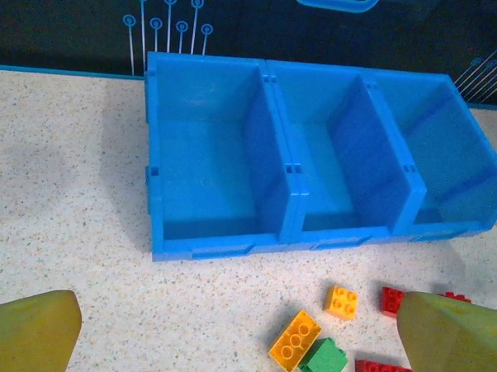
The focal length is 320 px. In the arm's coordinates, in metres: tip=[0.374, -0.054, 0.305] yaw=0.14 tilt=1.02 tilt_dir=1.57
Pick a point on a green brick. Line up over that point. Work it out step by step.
Green brick: at (321, 364)
Where the gripper would land: (173, 357)
Offset right in the image ~ 0.154 m
Offset up in the image ~ -0.005 m
Image right, in the arm's axes = (cos(yaw), sin(yaw)) = (cos(0.14), sin(0.14)) = (0.990, 0.140)
Image up, in the arm's axes = (-sin(yaw), cos(yaw)) = (-0.140, 0.990)
Move = offset right * image right + offset up * image up = 0.154 * (0.990, 0.140) + (-0.005) * (-0.140, 0.990) = (0.153, 0.017) m
Goal = tip + move = (0.374, -0.054) + (0.153, 0.017) = (0.527, -0.037) m
Length of the move = sqrt(0.153**2 + 0.017**2) = 0.154 m
Already lined up (within 0.02 m)? 0.154 >= 0.02, so no
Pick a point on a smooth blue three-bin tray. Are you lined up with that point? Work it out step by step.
Smooth blue three-bin tray: at (277, 156)
Where the gripper would land: (173, 357)
Offset right in the image ~ 0.090 m
Offset up in the image ~ 0.203 m
Image right, in the arm's axes = (cos(yaw), sin(yaw)) = (cos(0.14), sin(0.14)) = (0.990, 0.140)
Image up, in the arm's axes = (-sin(yaw), cos(yaw)) = (-0.140, 0.990)
Move = offset right * image right + offset up * image up = 0.090 * (0.990, 0.140) + 0.203 * (-0.140, 0.990) = (0.061, 0.214) m
Goal = tip + move = (0.374, -0.054) + (0.061, 0.214) = (0.435, 0.160) m
Length of the move = sqrt(0.061**2 + 0.214**2) = 0.223 m
Lined up (within 0.02 m)? 0.223 >= 0.02, so no
